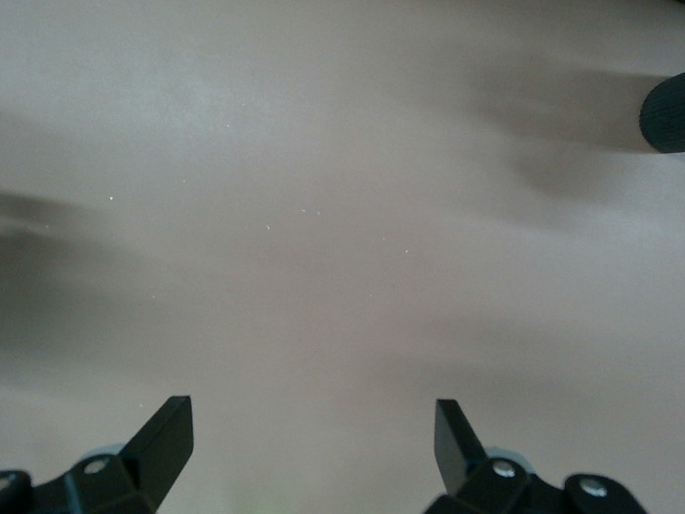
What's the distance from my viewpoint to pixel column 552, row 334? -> 58.1 centimetres
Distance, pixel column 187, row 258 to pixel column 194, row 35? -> 29.3 centimetres
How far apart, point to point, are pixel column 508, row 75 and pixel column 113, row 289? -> 61.1 centimetres
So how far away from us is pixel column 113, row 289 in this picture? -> 58.9 centimetres
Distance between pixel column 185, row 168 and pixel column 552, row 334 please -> 55.8 centimetres
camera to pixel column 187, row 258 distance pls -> 57.8 centimetres
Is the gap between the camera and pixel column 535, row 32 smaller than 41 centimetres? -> No
